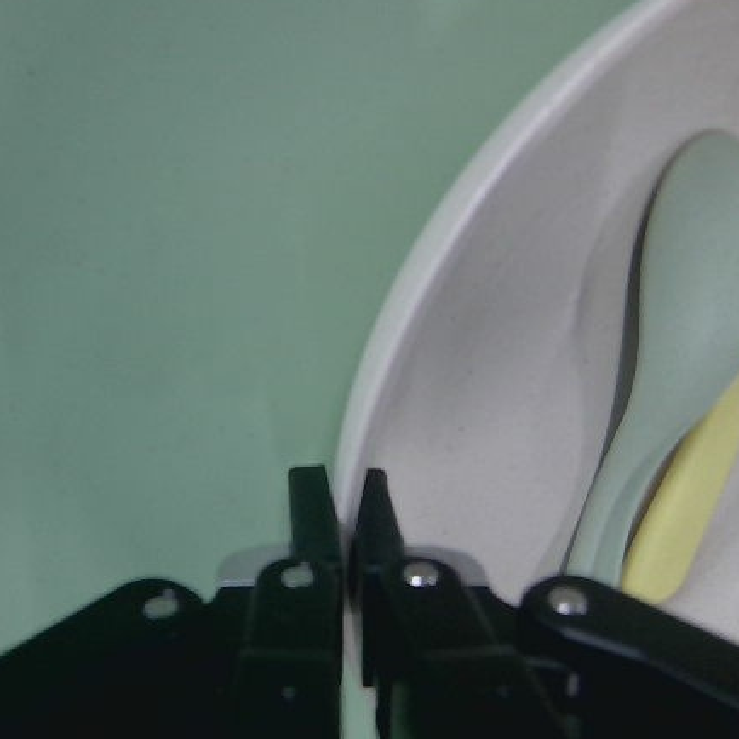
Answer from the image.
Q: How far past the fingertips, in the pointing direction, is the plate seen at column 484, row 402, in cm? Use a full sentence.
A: Only counting the approach direction, the plate seen at column 484, row 402 is forward of the fingertip plane by 1.7 cm.
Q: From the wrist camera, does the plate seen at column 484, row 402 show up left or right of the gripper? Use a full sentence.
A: In this image, the plate seen at column 484, row 402 sits on the gripper's right.
